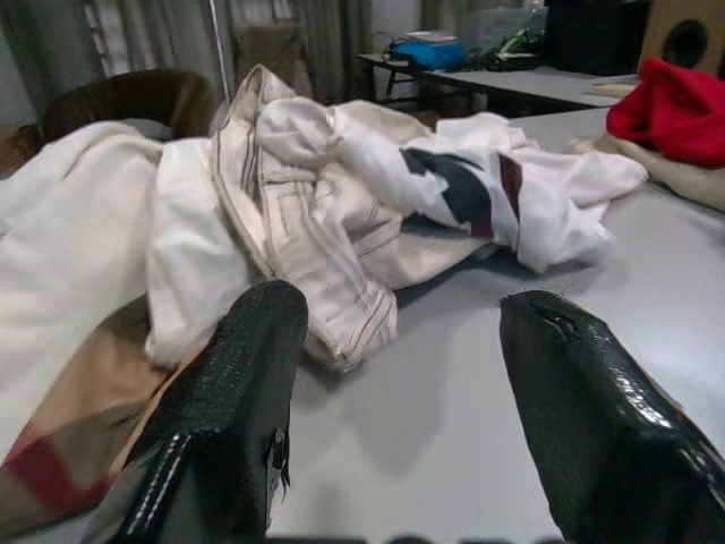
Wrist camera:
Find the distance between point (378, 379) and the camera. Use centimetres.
25.2
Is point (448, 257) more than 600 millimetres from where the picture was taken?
no
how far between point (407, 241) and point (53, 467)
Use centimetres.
21.7
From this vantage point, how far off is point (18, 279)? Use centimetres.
22.4
